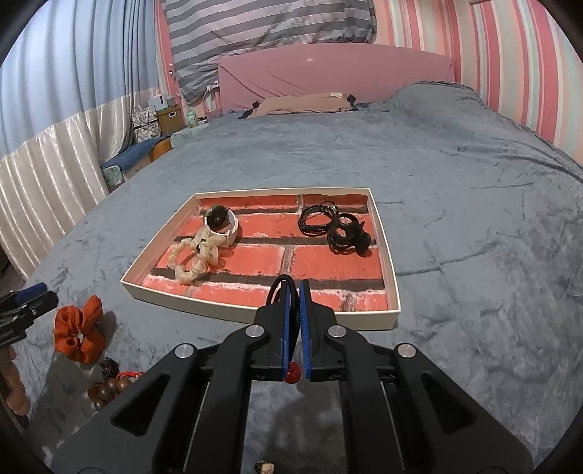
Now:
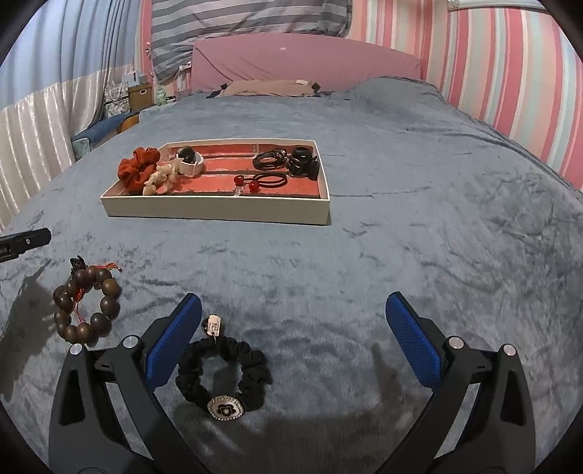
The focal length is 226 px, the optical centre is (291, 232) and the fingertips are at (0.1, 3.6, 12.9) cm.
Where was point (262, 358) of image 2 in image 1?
out of view
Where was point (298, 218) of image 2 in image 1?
[363, 325]
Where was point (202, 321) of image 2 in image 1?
[254, 465]
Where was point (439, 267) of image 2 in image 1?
[505, 370]
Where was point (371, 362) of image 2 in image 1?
out of view
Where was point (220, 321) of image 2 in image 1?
[273, 467]
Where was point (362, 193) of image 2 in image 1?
[429, 264]
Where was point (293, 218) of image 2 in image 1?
[354, 327]
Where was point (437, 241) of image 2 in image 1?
[507, 332]
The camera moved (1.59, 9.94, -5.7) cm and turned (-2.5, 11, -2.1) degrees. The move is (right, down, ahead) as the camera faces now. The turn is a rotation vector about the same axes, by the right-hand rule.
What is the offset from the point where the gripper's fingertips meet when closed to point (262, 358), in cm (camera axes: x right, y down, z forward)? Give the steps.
Match in image 1: out of view, so can't triangulate
Depth ~ 13.7 cm
Right of the camera ~ -2.0 cm
Down from the camera ~ 8.7 cm
Offset = (right, down, depth) - fingertips = (-2.0, 8.7, 13.7) - (0.1, 3.6, 12.9) = (-2.1, 5.1, 0.8) cm
Would closing now pinch that exact spot? no
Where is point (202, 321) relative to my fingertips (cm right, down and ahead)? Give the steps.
Match in image 1: (254, 465)
Lens distortion: too large to triangulate
Depth ~ 15.4 cm
Right of the camera ~ -6.8 cm
Down from the camera ~ 6.9 cm
Offset = (right, down, depth) - fingertips = (-6.8, 6.9, 15.4) - (0.1, 3.6, 12.9) = (-6.9, 3.3, 2.5) cm
Would closing now pinch that exact spot? no
